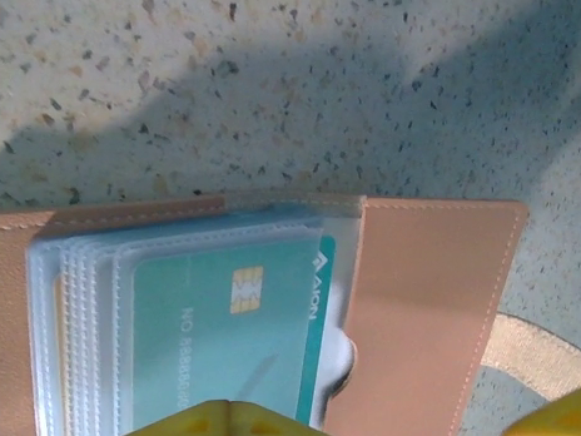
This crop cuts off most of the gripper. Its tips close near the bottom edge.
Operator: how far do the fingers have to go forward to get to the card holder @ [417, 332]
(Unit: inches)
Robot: 2.3 in
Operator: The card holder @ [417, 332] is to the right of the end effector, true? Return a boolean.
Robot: True
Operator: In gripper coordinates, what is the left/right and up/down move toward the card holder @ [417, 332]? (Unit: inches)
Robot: Right by 2.4 in / down by 0.8 in
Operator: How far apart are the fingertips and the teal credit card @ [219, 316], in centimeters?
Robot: 2.7 cm
